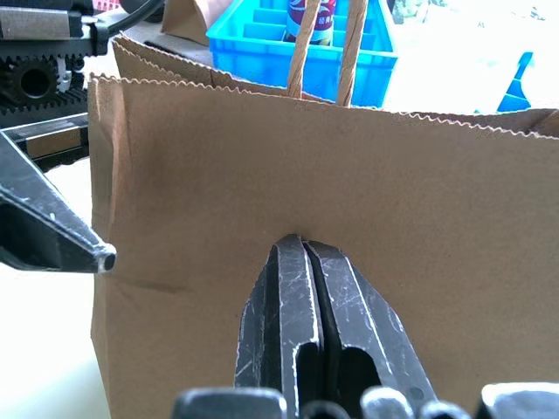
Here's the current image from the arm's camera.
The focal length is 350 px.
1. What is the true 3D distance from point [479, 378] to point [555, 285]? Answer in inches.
1.5 in
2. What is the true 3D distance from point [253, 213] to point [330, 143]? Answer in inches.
1.2 in
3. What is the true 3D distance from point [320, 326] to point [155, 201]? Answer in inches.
2.6 in
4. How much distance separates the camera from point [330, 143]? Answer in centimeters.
9.2 cm
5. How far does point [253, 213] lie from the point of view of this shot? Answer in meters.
0.102 m
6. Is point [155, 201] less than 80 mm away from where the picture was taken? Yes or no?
no
